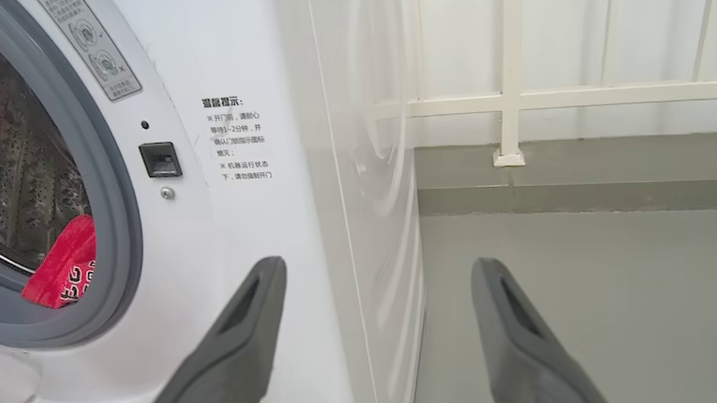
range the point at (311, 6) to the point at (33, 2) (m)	0.153
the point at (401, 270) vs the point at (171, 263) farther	point at (401, 270)
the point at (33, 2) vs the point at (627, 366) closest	point at (33, 2)
